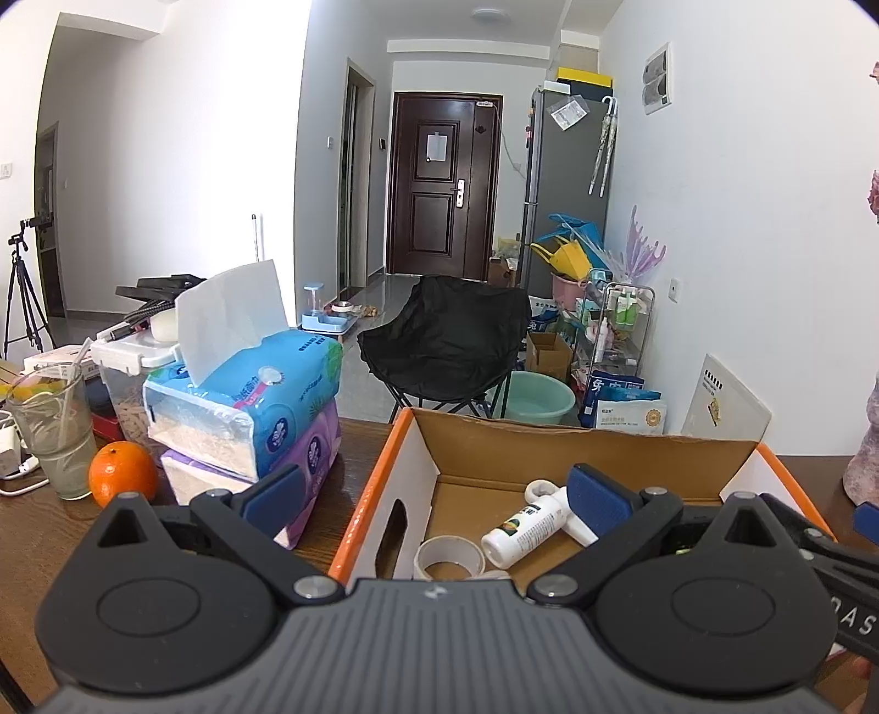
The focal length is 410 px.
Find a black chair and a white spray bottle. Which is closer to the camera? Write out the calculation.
Black chair: at (445, 341), depth ≈ 152.0 cm
White spray bottle: at (525, 530), depth ≈ 24.9 cm
Comparison: 24.9 < 152.0
Closer: white spray bottle
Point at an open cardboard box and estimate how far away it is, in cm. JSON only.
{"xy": [577, 448], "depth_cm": 30.6}
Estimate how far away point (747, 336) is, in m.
0.932
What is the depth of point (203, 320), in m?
0.220
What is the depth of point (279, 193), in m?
2.192
